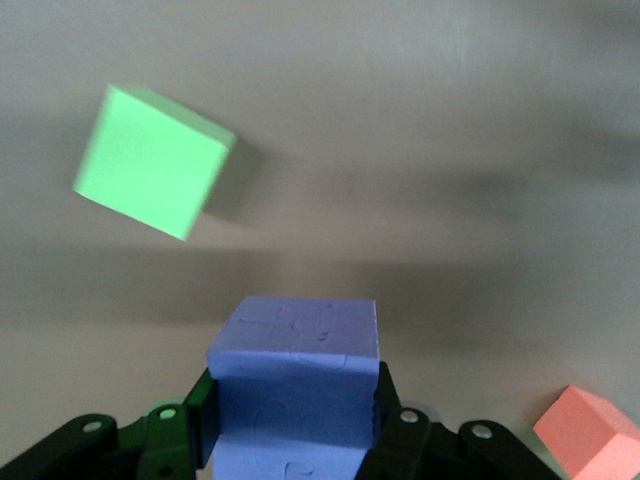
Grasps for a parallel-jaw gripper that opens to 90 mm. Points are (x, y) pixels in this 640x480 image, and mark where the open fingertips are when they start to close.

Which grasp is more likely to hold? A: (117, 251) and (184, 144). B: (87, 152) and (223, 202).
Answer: B

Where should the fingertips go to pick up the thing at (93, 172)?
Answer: [[95, 123], [229, 192]]

